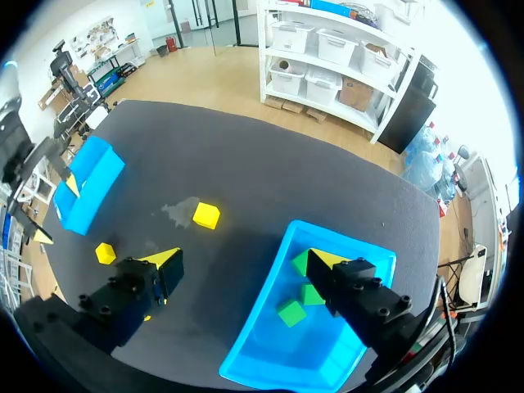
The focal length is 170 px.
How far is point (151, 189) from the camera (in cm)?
31.1
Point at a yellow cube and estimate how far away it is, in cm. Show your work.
Pixel: (206, 216)
Endpoints: (194, 211), (217, 219)
Apparent size = √((217 - 194)² + (219 - 211)²) = 24 px
Physical size ≈ 3.7 cm
Depth = focal length · physical size / apparent size = 170 · 3.7 / 24 = 26.2 cm
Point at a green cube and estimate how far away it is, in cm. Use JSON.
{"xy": [291, 313], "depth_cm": 17.9}
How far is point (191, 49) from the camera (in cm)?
252.8
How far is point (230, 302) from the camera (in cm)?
21.9
